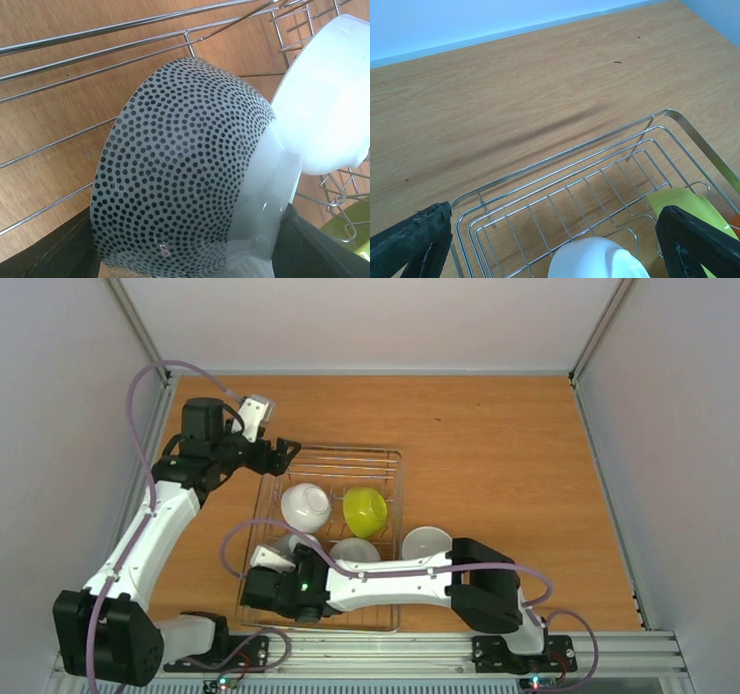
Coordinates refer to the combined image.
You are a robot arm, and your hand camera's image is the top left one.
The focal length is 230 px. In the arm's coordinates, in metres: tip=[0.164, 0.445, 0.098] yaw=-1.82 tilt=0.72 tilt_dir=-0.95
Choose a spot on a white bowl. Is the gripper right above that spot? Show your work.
White bowl: pixel (330, 97)
Going straight down, the gripper lands at: (185, 217)
Gap right in the picture ~ 0.075 m
Gap up in the picture ~ 0.055 m
Picture right, in the arm's axes = (cos(yaw), sin(yaw)) = (cos(-1.82), sin(-1.82)) = (-0.247, -0.969)
Picture up, in the arm's axes = (-sin(yaw), cos(yaw)) = (0.969, -0.247)
Move = gap right * picture right + gap up * picture up = 0.075 * (-0.247, -0.969) + 0.055 * (0.969, -0.247) = (0.035, -0.086) m
Goal = tip + move = (0.164, 0.445) + (0.035, -0.086) = (0.199, 0.359) m
Distance to move = sqrt(0.035**2 + (-0.086)**2) = 0.093 m
Lined up (within 0.02 m)? 0.093 >= 0.02, so no
